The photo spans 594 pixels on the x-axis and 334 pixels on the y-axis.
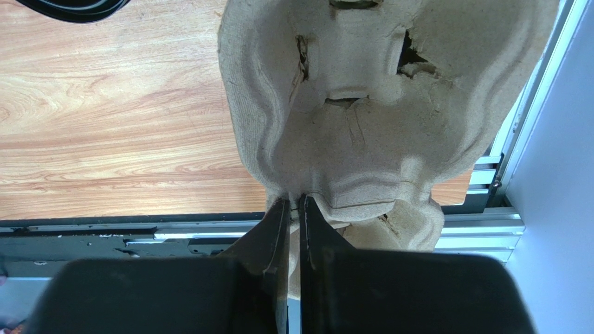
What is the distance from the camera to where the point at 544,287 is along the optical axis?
307 millimetres

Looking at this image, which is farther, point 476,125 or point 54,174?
point 54,174

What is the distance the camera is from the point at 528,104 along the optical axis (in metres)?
0.281

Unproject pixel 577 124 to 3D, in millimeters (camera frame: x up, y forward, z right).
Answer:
(34, 244, 234)

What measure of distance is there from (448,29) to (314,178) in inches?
3.62

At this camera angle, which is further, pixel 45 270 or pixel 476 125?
pixel 45 270

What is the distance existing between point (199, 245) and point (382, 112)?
33.3cm

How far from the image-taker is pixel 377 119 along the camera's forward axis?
0.173 metres

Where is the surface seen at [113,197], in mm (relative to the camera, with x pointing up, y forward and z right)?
(-40, 373, -226)

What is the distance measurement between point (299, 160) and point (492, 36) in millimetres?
96

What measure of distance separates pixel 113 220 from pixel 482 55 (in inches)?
17.85

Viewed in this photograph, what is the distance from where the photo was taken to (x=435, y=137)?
15.0 centimetres

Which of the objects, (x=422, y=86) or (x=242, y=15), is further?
(x=422, y=86)

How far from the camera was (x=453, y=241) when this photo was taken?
36.2cm

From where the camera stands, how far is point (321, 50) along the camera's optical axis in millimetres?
175

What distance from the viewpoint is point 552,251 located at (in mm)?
290

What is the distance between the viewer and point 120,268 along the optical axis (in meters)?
0.033

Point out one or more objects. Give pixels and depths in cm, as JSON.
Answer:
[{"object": "moulded pulp cup carrier", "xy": [363, 118], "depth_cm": 17.6}]
